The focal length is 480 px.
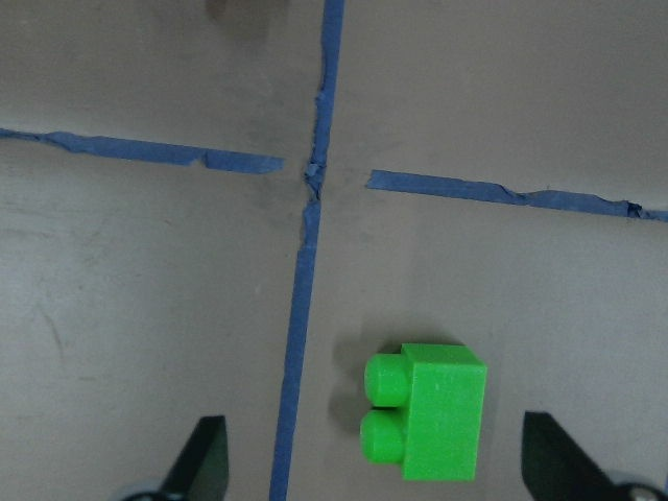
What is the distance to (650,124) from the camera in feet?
0.856

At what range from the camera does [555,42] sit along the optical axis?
0.252 m

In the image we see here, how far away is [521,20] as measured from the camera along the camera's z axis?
249mm

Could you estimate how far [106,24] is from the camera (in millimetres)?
236

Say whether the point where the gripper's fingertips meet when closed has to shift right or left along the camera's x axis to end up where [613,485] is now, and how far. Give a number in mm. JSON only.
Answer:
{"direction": "right", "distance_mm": 52}

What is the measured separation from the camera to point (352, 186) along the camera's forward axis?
25.5 cm

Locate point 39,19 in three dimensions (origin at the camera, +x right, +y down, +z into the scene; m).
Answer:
(-0.147, -0.111, 0.233)

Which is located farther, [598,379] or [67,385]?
[598,379]

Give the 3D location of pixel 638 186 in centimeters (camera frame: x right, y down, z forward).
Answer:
(16.4, -3.4, 26.5)

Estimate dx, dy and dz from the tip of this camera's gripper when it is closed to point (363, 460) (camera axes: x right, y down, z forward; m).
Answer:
(0.003, 0.063, 0.118)

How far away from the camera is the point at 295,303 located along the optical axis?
0.858 ft

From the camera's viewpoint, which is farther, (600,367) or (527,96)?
(600,367)

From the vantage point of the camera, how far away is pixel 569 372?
27.8cm

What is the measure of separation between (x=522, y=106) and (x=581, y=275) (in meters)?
0.099

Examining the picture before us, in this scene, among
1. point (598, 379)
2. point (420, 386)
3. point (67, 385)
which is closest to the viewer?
point (420, 386)

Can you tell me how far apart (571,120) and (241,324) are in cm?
20.8

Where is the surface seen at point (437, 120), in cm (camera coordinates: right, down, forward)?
(5.1, -6.7, 25.3)

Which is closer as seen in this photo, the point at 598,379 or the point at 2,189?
the point at 2,189

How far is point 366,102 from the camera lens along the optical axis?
249 mm

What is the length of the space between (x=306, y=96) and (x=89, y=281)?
149mm

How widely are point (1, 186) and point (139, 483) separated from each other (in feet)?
0.578

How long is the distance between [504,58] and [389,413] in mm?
195

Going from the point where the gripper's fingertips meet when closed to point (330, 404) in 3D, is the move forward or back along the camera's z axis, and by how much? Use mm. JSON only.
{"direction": "forward", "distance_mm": 111}

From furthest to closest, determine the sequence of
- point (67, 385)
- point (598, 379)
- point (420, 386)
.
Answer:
point (598, 379) > point (67, 385) > point (420, 386)

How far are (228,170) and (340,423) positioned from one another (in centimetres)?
15.3

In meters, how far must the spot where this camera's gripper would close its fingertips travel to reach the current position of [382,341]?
0.109

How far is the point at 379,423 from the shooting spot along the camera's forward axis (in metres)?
0.249
